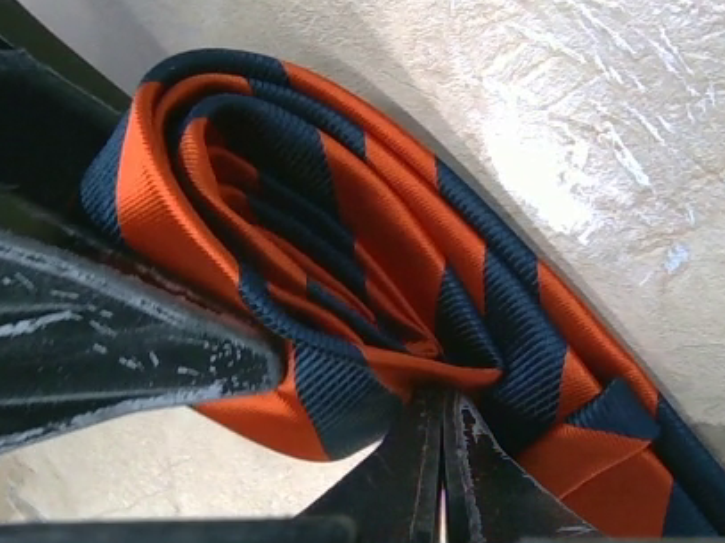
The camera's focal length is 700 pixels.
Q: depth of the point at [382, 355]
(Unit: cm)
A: 12.2
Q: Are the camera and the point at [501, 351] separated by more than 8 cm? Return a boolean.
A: True
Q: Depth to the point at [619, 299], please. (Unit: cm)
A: 12.8
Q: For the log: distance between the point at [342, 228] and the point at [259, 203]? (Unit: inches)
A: 0.7
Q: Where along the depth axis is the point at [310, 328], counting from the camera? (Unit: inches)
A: 4.8
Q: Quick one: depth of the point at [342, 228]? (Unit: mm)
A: 138
